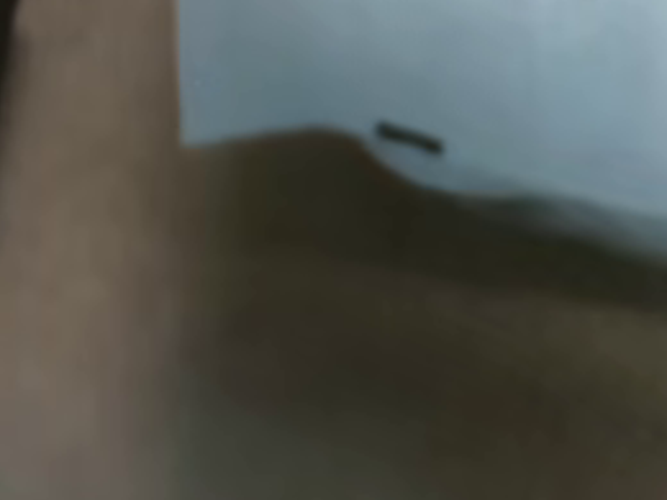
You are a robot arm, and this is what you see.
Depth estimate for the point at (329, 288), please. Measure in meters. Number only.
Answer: 0.121
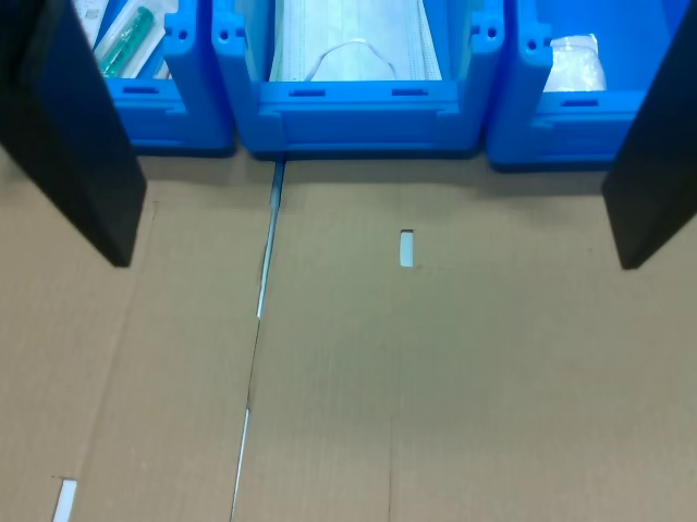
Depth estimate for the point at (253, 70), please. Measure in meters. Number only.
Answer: 0.375
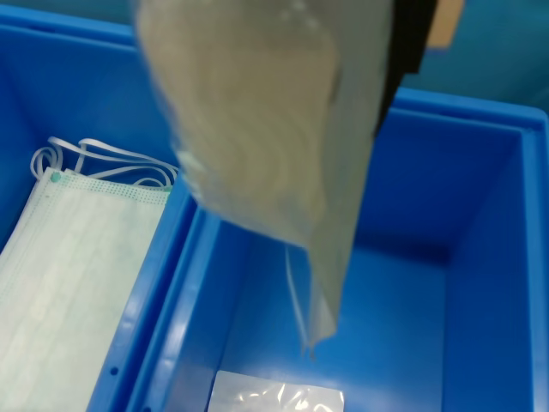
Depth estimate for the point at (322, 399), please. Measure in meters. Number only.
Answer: 0.294
